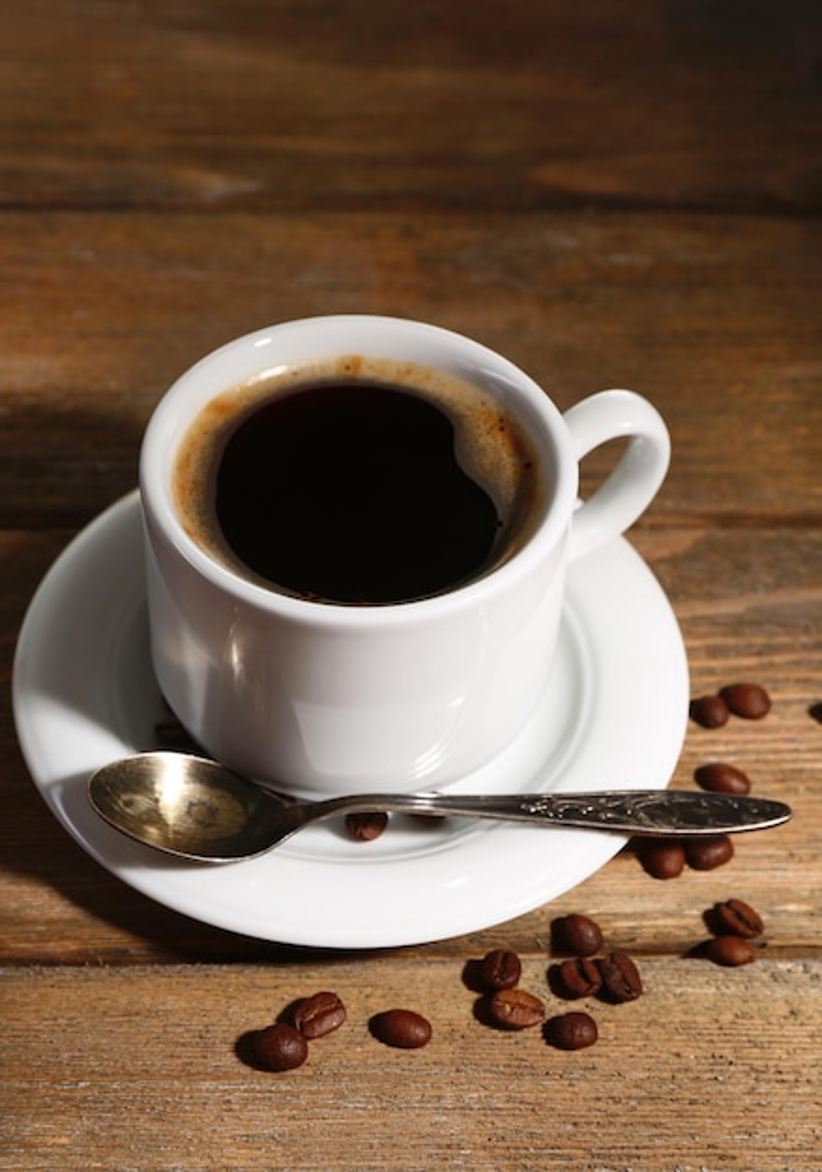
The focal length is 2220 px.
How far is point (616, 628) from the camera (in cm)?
46.1
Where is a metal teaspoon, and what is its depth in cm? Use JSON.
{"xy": [263, 815], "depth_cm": 41.7}
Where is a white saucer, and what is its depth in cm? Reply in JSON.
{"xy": [322, 864], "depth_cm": 41.3}
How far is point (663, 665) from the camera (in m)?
0.452
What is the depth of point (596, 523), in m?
0.446
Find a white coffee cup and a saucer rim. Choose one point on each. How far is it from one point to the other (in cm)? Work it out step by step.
White coffee cup: at (392, 652), depth ≈ 39.2 cm
Saucer rim: at (351, 879), depth ≈ 41.0 cm
Offset in the image plane ≈ 4.3 cm
Depth offset = 41.0 - 39.2 = 1.8 cm
Distance = sqrt(offset in the image plane^2 + depth offset^2) = sqrt(4.3^2 + 1.8^2) = 4.7 cm
